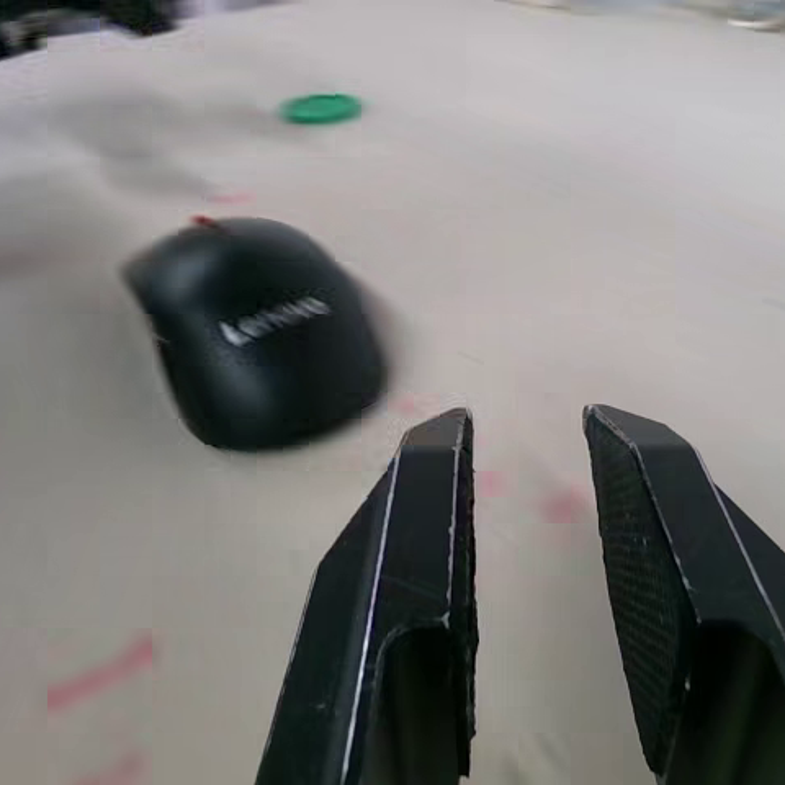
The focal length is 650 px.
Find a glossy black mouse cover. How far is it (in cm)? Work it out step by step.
Location: (267, 344)
Endpoints: (163, 366), (356, 288)
Size in pixels = sqrt((356 - 163)^2 + (366 - 288)^2) = 208 px
Actual size: about 5.9 cm
Depth = focal length * actual size / size in pixels = 650 * 5.9 / 208 = 18.4 cm
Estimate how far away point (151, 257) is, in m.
0.192
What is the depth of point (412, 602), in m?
0.060
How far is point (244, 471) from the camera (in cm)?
16.6
